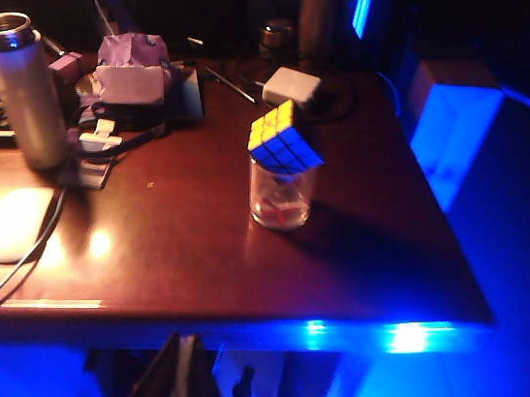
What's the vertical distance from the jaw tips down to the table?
326 mm
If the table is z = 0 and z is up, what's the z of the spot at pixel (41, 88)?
118 mm
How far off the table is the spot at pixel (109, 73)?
75 mm
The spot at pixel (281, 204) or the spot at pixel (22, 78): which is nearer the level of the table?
the spot at pixel (281, 204)
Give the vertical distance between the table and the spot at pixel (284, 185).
74 mm
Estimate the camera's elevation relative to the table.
418 mm
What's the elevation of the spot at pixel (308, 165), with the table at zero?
100 mm
